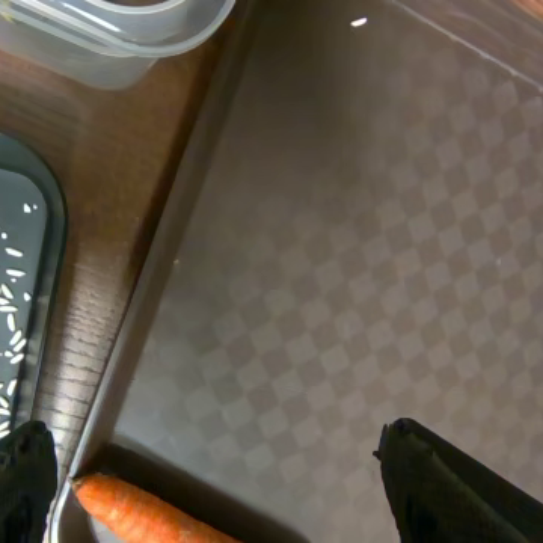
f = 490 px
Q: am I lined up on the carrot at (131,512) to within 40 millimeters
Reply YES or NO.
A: NO
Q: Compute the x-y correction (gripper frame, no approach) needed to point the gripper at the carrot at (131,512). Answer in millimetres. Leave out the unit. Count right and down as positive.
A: -31, 92
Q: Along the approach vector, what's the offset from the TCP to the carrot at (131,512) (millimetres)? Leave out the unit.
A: 56
